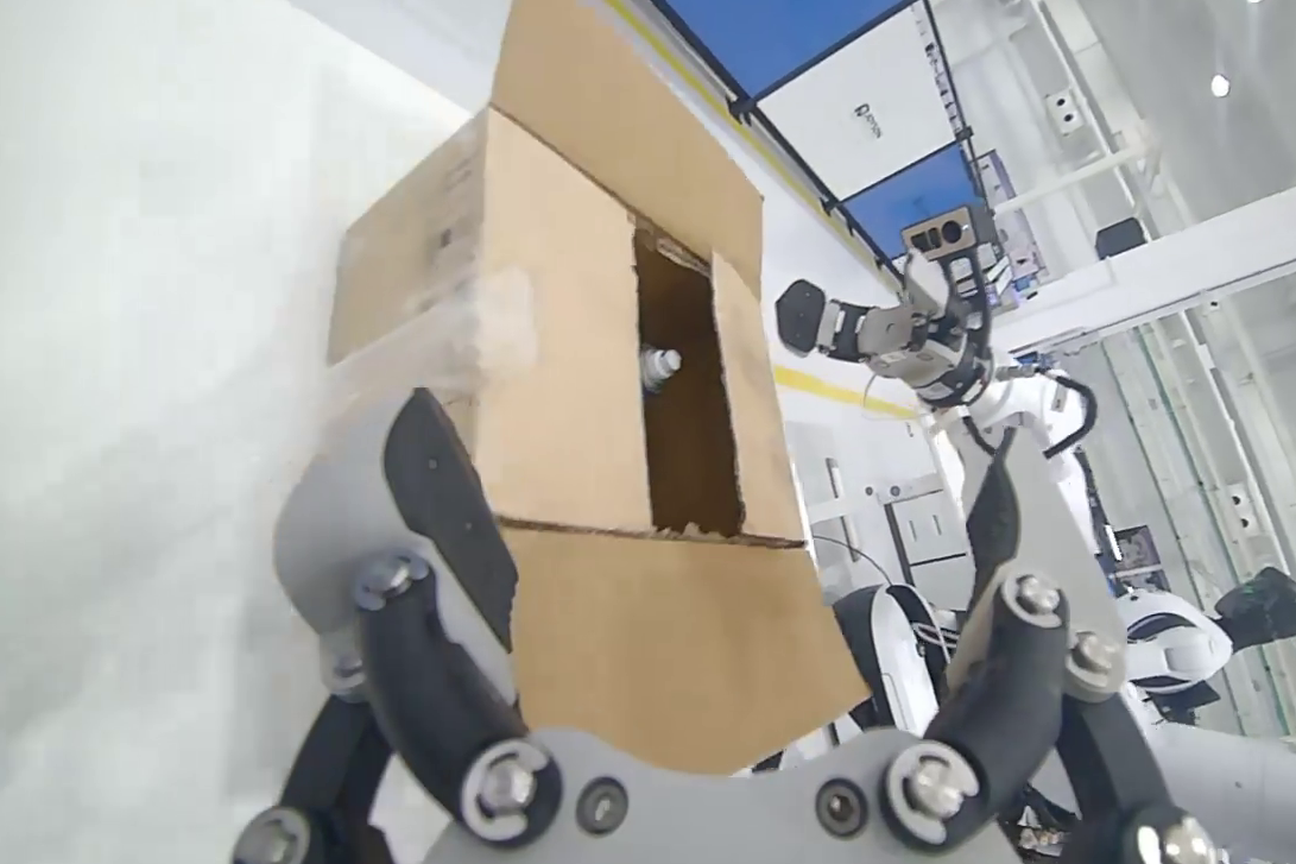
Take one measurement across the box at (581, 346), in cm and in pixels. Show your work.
True span ≈ 39.8 cm
Edges: (461, 131), (799, 736)
Apparent span = sqrt((799 - 461)^2 + (736 - 131)^2) = 693 px
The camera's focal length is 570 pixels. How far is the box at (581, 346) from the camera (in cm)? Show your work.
Distance = focal length * true span / apparent span = 570 * 39.8 / 693 = 32.7 cm
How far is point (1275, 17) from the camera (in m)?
5.91
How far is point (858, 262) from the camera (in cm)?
474.8
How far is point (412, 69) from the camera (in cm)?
123.1
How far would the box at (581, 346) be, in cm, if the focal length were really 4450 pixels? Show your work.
Distance = focal length * true span / apparent span = 4450 * 39.8 / 693 = 255.6 cm
